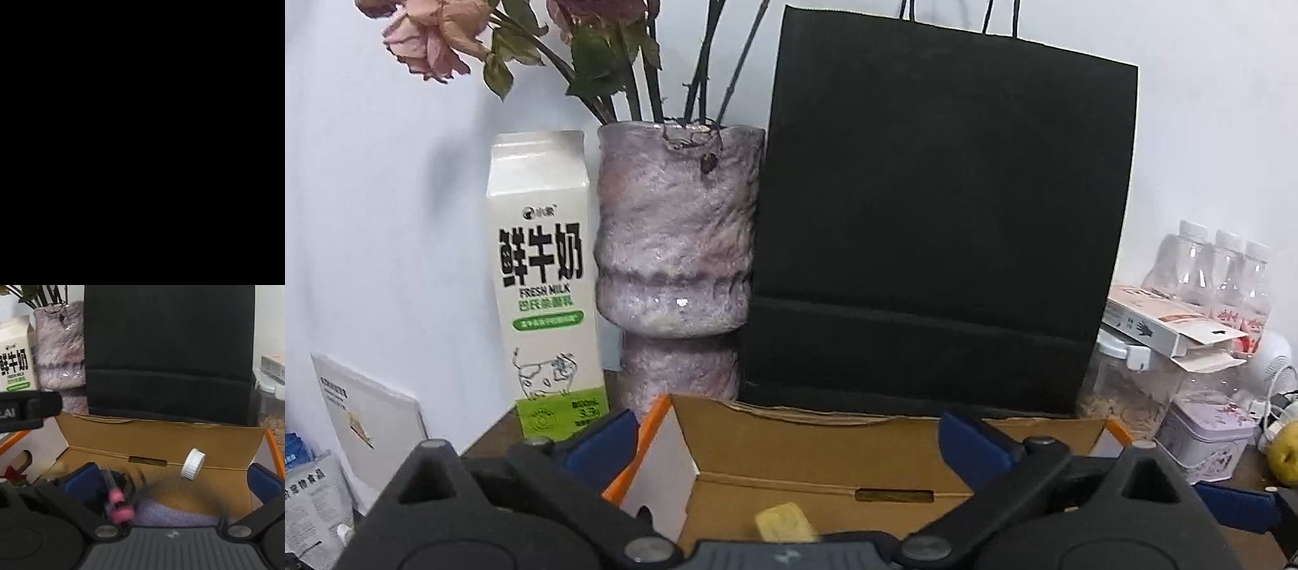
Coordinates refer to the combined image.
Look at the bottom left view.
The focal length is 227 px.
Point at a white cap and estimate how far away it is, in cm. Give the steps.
Location: (193, 463)
Edge pixels: (186, 479), (199, 451)
Span in pixels = sqrt((199 - 186)**2 + (479 - 451)**2) = 31 px
True span ~ 3.9 cm
Distance from the camera = focal length * true span / span in pixels = 227 * 3.9 / 31 = 28.6 cm
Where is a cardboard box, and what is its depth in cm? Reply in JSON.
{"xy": [161, 435], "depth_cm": 30.4}
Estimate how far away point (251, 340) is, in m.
0.248
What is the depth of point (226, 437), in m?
0.286
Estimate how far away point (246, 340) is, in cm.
25.1
